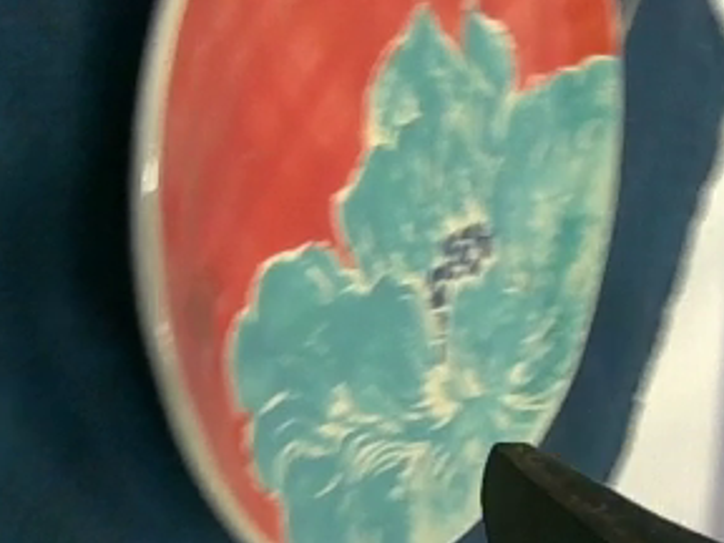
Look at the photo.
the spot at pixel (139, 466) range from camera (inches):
8.4
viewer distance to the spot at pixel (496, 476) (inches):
5.7
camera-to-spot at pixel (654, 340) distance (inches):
19.0
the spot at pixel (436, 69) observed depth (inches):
11.1
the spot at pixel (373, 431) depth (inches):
10.7
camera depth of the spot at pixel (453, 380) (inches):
12.0
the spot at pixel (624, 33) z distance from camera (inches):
15.8
